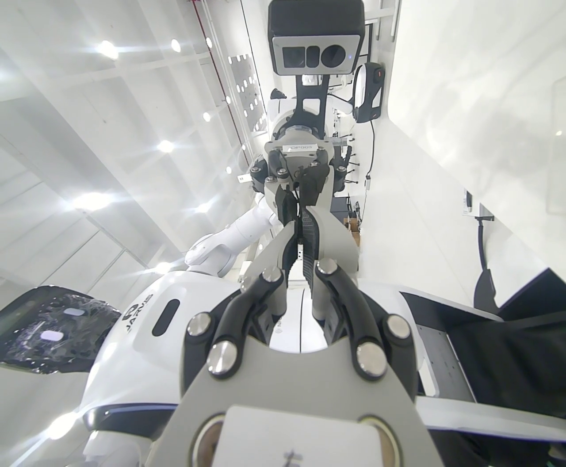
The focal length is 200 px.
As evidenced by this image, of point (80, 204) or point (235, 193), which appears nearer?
point (80, 204)

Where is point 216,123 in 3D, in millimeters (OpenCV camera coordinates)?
(-2621, -2988, 6165)

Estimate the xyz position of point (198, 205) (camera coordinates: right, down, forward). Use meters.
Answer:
(-2.897, -0.358, 5.623)

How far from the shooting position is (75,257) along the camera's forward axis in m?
3.59

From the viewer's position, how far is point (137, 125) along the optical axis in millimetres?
4225

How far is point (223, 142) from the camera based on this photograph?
21.077ft

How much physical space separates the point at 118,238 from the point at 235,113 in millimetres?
5017

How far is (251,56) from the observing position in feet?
19.26

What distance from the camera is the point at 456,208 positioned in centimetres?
131.9

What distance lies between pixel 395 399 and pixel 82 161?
5423 mm

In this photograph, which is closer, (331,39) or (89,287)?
(331,39)

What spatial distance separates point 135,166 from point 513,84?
5.55m

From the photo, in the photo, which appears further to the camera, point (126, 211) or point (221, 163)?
point (221, 163)

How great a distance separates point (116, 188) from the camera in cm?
403.7

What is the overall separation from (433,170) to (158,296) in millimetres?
1844

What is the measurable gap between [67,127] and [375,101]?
4.96 meters

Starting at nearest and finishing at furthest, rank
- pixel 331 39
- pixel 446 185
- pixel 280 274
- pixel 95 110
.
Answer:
pixel 280 274 → pixel 331 39 → pixel 446 185 → pixel 95 110

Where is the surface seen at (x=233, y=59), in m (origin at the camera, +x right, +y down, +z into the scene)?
(-2.008, -4.815, 5.973)

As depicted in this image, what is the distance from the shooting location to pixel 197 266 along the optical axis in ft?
1.72

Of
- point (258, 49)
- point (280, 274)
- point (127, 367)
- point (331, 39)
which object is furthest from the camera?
point (258, 49)

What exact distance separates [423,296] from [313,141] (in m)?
0.45

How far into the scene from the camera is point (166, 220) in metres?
4.80

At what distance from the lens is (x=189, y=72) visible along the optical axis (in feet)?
17.28
